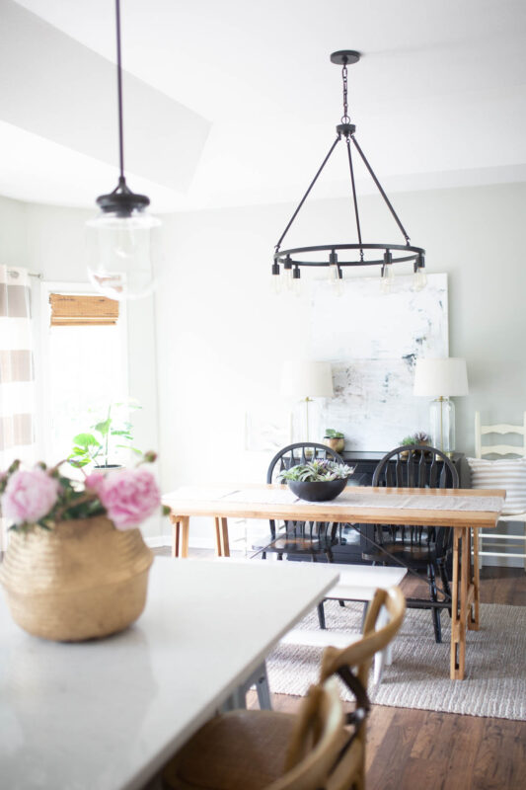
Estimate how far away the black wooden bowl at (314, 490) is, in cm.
376.6
